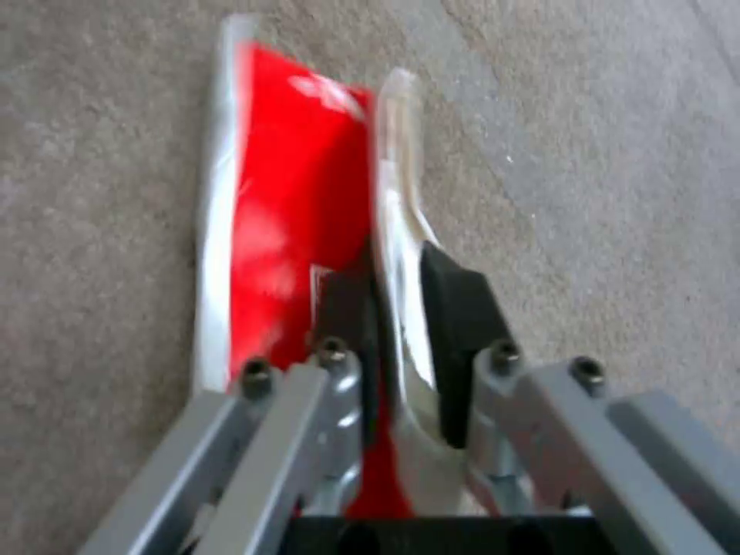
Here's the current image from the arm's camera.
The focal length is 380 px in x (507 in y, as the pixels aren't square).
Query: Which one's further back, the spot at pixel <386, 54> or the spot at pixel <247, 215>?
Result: The spot at pixel <386, 54>
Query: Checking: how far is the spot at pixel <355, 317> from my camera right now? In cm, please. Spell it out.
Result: Ten centimetres
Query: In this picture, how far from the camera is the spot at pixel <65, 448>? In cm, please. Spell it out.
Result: Eleven centimetres
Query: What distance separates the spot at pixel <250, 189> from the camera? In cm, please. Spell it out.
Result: Thirteen centimetres
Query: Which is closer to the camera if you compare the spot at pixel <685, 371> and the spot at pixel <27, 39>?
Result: The spot at pixel <27, 39>
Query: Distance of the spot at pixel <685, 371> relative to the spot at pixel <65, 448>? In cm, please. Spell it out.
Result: Thirty-three centimetres
